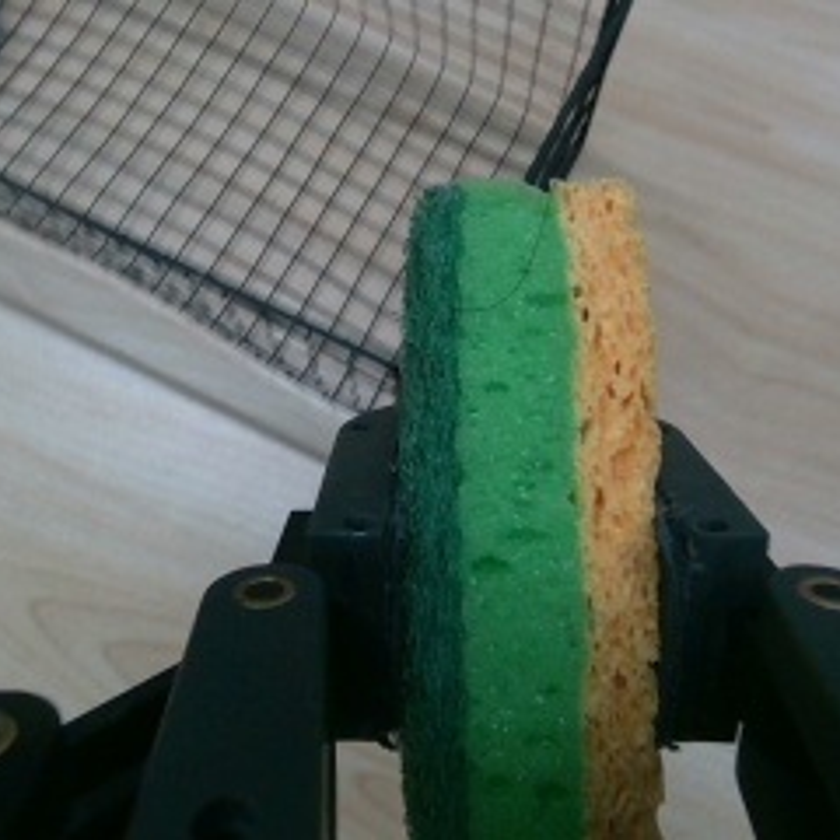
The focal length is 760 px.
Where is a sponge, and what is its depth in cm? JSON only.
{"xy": [526, 362], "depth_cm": 7.4}
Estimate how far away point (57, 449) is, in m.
0.257
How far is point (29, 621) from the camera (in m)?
0.240
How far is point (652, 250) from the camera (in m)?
0.285
